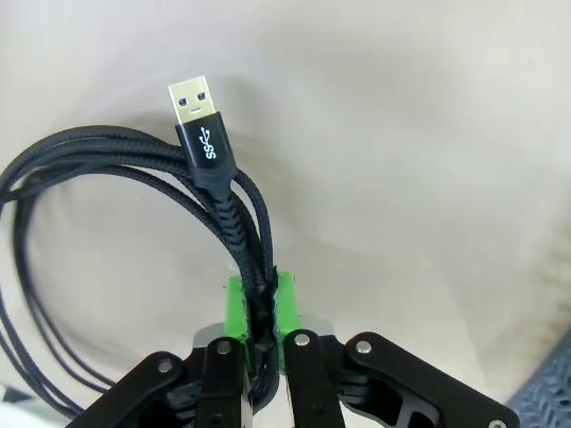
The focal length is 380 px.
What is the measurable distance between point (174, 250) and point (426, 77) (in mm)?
144

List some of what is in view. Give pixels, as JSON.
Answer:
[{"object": "coiled cable", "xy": [121, 190]}]

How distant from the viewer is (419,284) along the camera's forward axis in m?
0.205

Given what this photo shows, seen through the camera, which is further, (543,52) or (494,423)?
(543,52)

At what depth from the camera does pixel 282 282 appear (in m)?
0.142

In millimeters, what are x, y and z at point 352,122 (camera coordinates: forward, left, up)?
(162, -29, 40)

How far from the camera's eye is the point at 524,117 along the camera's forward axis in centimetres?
16.3

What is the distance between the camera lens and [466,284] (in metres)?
0.208

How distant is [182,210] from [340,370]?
0.109 meters

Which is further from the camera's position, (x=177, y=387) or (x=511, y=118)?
(x=511, y=118)

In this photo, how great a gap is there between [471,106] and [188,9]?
132 mm

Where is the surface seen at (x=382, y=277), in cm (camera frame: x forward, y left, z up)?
(20.0, -5.2, -3.4)

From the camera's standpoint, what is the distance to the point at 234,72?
0.150 m

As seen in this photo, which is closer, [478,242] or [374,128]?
[374,128]

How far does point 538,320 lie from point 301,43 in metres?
0.244

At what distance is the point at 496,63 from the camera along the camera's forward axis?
151 millimetres

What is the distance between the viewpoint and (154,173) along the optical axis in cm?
16.5

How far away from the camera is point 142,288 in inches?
7.74
